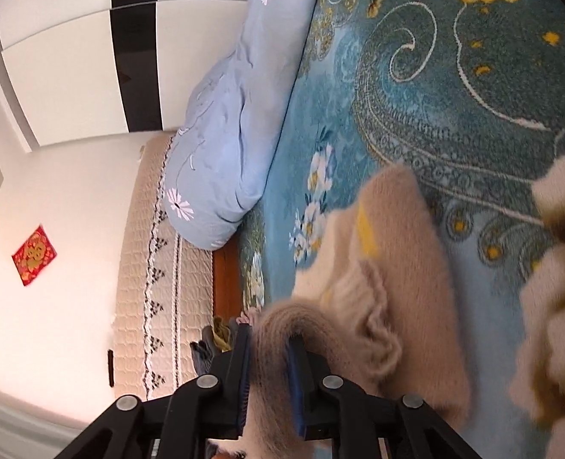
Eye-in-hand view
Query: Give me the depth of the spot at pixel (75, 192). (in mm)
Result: 1414 millimetres
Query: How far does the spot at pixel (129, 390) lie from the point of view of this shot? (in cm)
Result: 84.6 centimetres
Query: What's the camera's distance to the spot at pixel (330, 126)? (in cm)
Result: 31.7 centimetres
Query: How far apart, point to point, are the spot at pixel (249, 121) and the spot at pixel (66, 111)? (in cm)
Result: 185.1 centimetres
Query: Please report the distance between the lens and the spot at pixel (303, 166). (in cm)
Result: 42.6 centimetres
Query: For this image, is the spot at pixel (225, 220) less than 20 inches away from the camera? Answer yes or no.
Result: no
